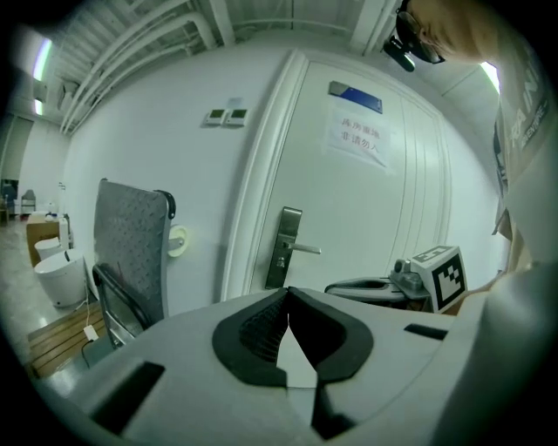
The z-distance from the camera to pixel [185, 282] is 50.2 centimeters.
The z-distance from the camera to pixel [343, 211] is 48.0 centimeters.
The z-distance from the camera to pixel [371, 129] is 45.4 centimeters.
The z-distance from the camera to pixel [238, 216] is 46.2 centimeters.
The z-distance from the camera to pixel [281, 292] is 10.0 centimeters.
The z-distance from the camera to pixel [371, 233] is 47.9 centimeters.
